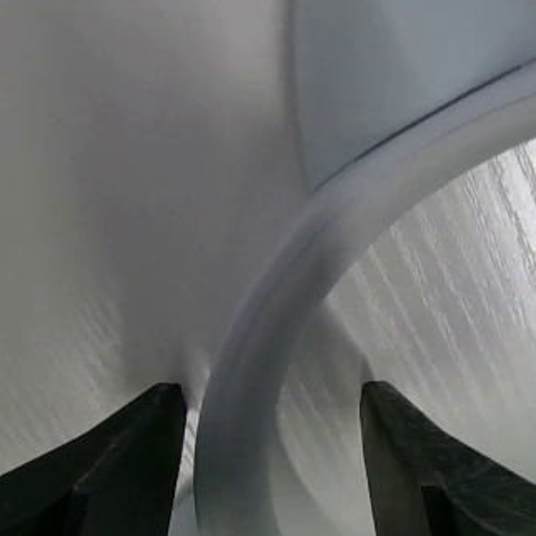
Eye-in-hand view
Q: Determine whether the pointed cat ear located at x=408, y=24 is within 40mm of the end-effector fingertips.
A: No.
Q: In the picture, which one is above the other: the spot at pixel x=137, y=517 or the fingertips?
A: The fingertips.
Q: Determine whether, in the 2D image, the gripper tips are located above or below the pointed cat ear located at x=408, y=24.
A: Below.
